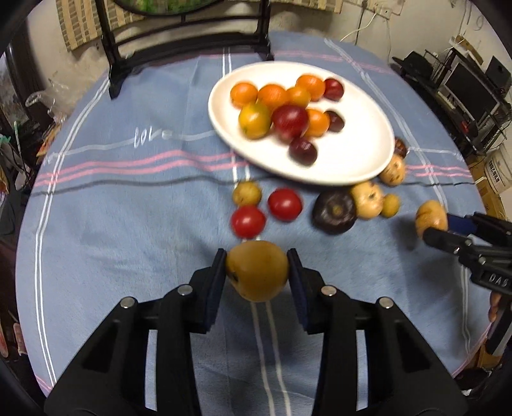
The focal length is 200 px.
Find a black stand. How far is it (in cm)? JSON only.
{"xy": [121, 67], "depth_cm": 28.6}
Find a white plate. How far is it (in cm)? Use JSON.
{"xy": [354, 155], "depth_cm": 22.4}
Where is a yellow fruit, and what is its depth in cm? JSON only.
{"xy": [256, 266], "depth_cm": 9.8}
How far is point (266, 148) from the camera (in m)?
0.219
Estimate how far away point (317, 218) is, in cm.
17.7
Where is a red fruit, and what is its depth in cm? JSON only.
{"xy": [290, 119], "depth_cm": 18.8}
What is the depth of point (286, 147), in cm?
22.2
